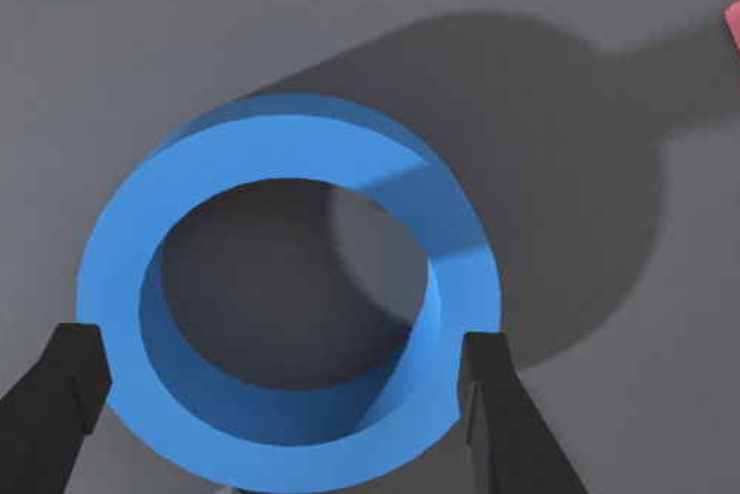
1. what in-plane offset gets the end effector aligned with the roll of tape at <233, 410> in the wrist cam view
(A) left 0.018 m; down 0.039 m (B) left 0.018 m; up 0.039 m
(A) left 0.018 m; down 0.039 m
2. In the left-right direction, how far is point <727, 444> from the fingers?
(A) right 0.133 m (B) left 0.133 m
(A) right 0.133 m
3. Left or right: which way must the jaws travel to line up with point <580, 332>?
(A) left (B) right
(B) right
